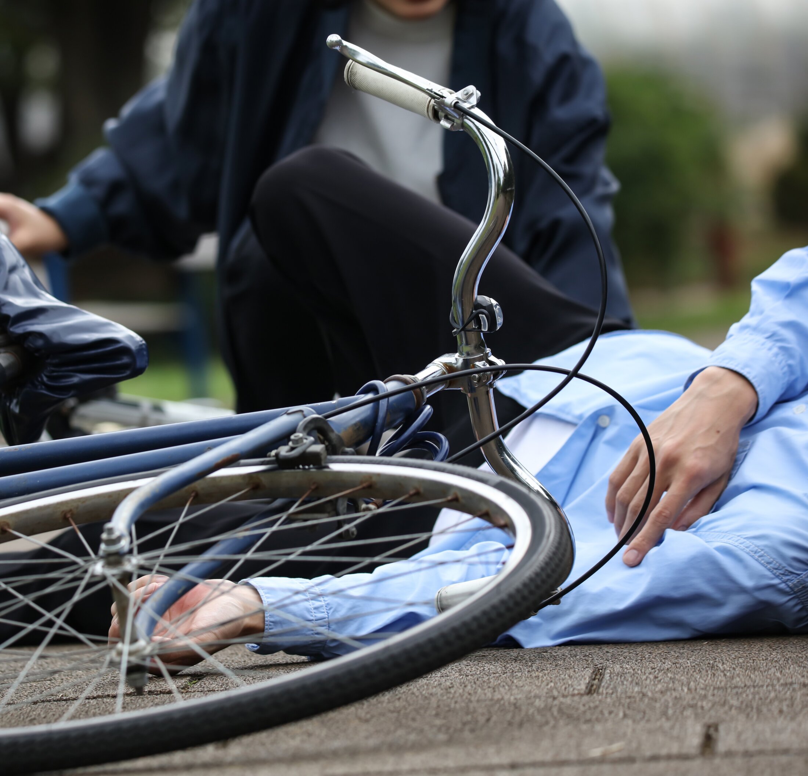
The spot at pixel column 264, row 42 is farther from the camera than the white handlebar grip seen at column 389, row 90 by 1.05m.
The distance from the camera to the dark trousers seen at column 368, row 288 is 2.03m.
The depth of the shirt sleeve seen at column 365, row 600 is 1.51m.
